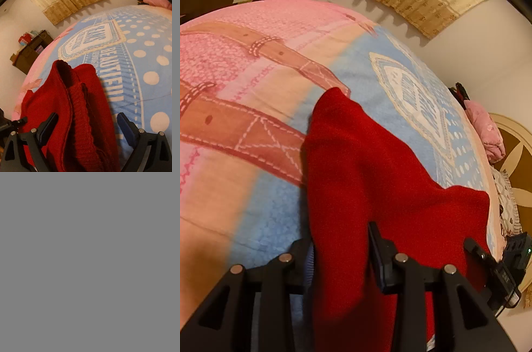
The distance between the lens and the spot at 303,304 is 9.0 centimetres.
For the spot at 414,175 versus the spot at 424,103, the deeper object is the spot at 424,103.
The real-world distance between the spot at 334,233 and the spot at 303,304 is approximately 6.4 centimetres.
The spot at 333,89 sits 15.3 centimetres from the camera.
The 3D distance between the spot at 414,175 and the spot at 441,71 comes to 232.6 centimetres.
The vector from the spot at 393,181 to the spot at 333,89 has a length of 10.9 centimetres.
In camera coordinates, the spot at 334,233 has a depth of 9.6 centimetres.
